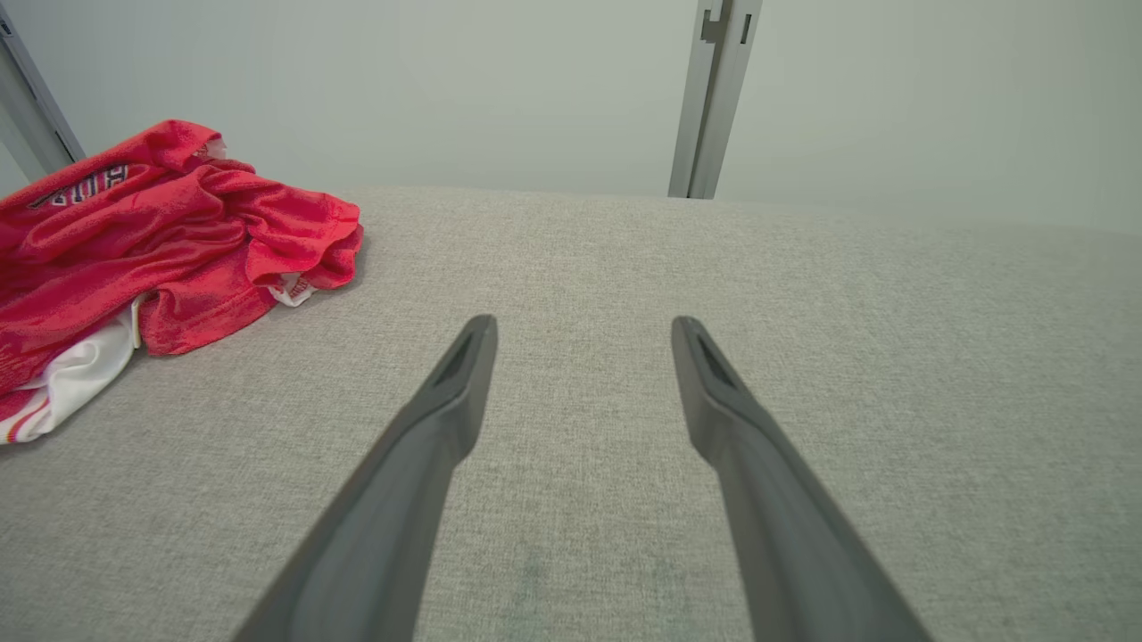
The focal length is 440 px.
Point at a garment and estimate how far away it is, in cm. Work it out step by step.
Position in the image: (153, 250)
Opposite edges: (94, 156), (191, 350)
Apparent size = sqrt((191 - 94)^2 + (350 - 156)^2) = 217 px
True size ≈ 11.0 cm
Depth = focal length * true size / apparent size = 440 * 11.0 / 217 = 22.3 cm
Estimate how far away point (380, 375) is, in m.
0.222
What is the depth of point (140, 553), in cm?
15.7
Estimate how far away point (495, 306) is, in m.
0.265
